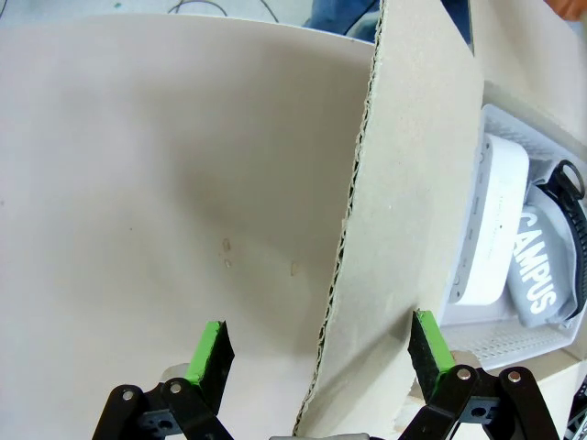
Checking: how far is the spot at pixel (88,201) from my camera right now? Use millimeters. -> Roughly 209 millimeters.
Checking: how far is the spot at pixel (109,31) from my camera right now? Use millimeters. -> Roughly 187 millimeters.
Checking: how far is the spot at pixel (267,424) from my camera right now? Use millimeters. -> Roughly 291 millimeters.
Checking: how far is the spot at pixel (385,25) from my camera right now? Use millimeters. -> Roughly 94 millimeters.
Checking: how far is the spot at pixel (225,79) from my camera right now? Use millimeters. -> Roughly 219 millimeters.
